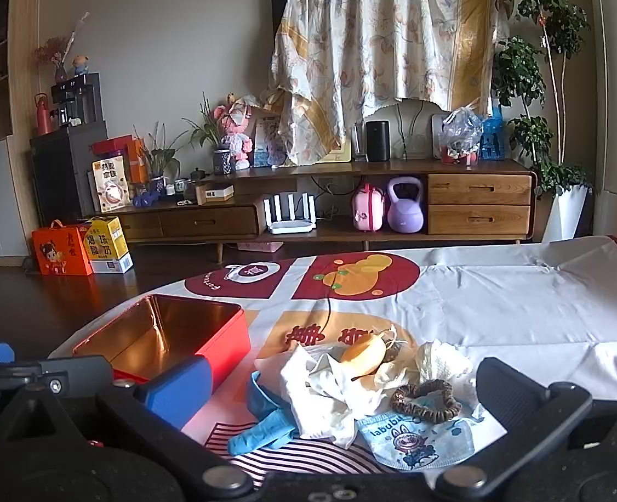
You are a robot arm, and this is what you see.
Operator: How much distance separates the camera from the point at x=427, y=60?
Robot: 176 cm.
Operator: Is the point at x=142, y=129 set back farther from the camera than the point at x=542, y=51? (yes/no)
Robot: Yes.
Operator: Distance of the point at x=417, y=318 from the lens?
Robot: 58 cm.
Operator: depth of the point at x=298, y=394
Robot: 39 cm.
Operator: Nearer to camera: the point at x=495, y=131, or the point at x=308, y=376?
Robot: The point at x=308, y=376.
Operator: The point at x=427, y=60 to the point at x=298, y=394, how far?
Robot: 183 cm.
